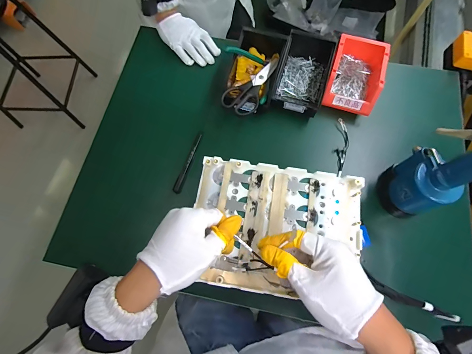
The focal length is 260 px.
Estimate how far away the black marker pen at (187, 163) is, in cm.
54.7
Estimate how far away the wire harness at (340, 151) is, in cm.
56.0
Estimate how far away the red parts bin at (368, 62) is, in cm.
57.5
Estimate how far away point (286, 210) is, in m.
0.351
